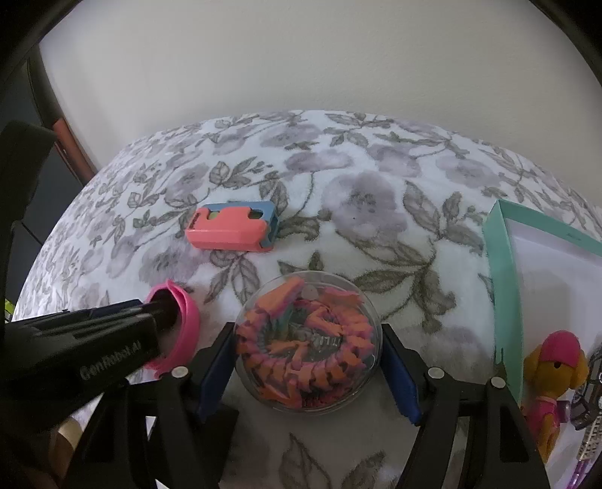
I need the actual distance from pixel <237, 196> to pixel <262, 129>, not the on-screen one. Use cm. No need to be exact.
Just about 15 centimeters.
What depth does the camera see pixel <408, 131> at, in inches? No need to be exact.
9 inches from the camera.
